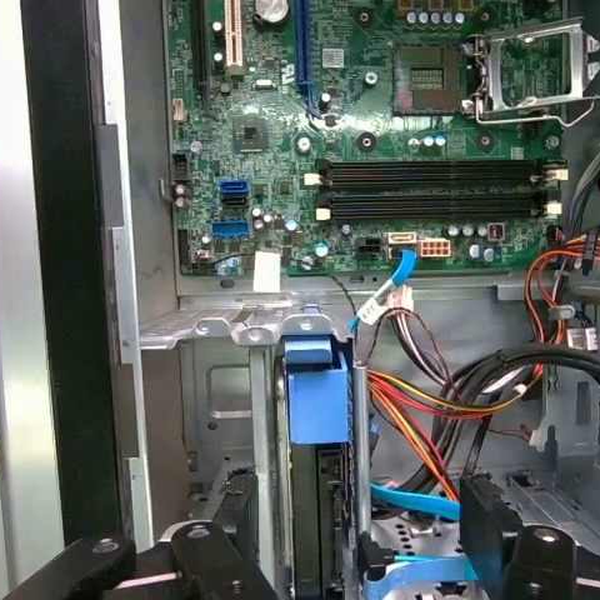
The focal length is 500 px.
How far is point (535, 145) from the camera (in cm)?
31.6
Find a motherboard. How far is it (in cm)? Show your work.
Pixel: (331, 149)
Opposite edges: (171, 138), (560, 135)
Size in pixels = √((560 − 171)² + (138 − 135)²) = 389 px
Real size ≈ 24.6 cm
Distance = focal length × real size / size in pixels = 500 × 24.6 / 389 = 31.6 cm
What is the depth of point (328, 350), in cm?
17.0
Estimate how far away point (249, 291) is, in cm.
31.8
